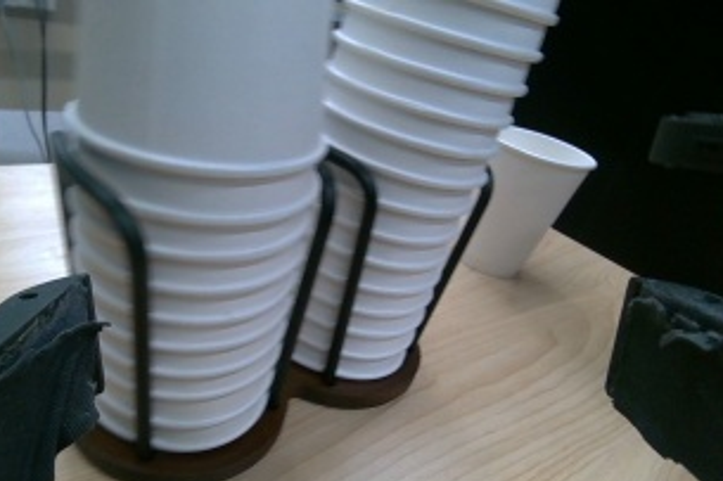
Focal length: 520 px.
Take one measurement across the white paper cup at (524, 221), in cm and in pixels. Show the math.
Actual size ~ 12.5 cm
Endpoints: (506, 275), (552, 138)
Size in the image = sqrt((552 - 506)**2 + (275 - 138)**2) = 145 px
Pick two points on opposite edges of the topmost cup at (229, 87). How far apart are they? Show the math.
Actual size ~ 7.3 cm
Endpoints: (77, 87), (321, 87)
Size in the image = 321 - 77 = 244 px
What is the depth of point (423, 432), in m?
0.272
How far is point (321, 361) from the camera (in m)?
0.271
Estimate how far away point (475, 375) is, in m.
0.323
